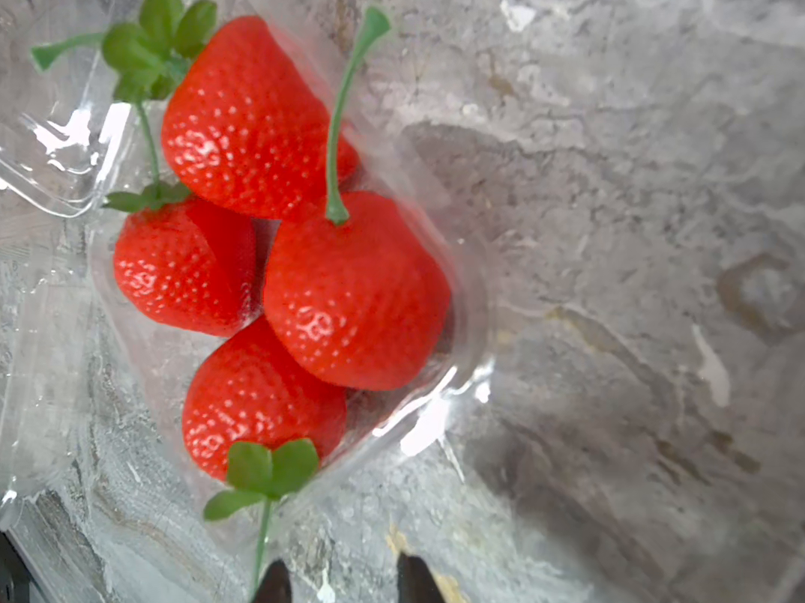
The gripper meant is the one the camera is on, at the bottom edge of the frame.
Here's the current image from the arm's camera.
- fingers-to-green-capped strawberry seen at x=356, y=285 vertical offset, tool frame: Up by 0.048 m
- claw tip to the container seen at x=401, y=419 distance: 0.041 m
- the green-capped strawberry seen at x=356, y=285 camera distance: 0.095 m
